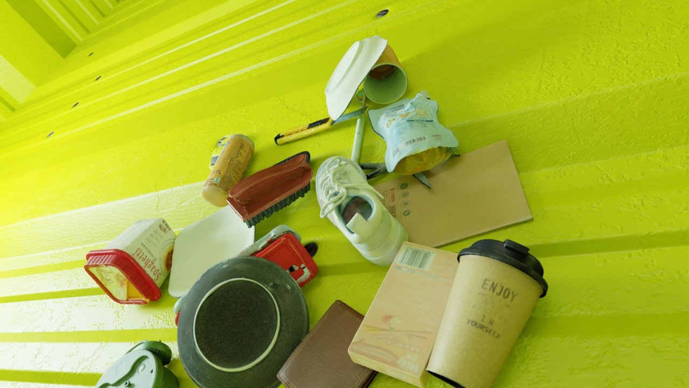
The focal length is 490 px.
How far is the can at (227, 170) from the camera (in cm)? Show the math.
Endpoints: (241, 134), (210, 204)
True span: about 14.5 cm
Span in pixels = sqrt((241 - 210)^2 + (204 - 134)^2) = 77 px
Depth = focal length * true span / span in pixels = 490 * 14.5 / 77 = 92.3 cm
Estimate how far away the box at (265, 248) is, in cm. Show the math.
Endpoints: (173, 310), (317, 265)
True span: about 21.6 cm
Span in pixels = sqrt((317 - 173)^2 + (310 - 265)^2) = 151 px
Depth = focal length * true span / span in pixels = 490 * 21.6 / 151 = 70.1 cm
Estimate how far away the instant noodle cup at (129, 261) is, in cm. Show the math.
Endpoints: (84, 264), (171, 264)
True span: about 15.0 cm
Span in pixels = 171 - 84 = 87 px
Depth = focal length * true span / span in pixels = 490 * 15.0 / 87 = 84.5 cm
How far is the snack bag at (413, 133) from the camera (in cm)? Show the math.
Endpoints: (385, 164), (456, 138)
True span: about 11.7 cm
Span in pixels = sqrt((456 - 385)^2 + (164 - 138)^2) = 76 px
Depth = focal length * true span / span in pixels = 490 * 11.7 / 76 = 75.4 cm
